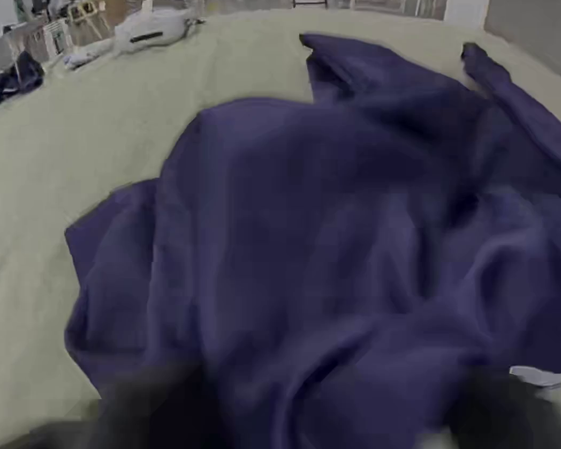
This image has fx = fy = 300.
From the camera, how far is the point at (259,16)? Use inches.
27.0 inches

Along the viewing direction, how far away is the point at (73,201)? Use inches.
9.1 inches

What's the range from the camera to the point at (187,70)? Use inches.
16.2 inches

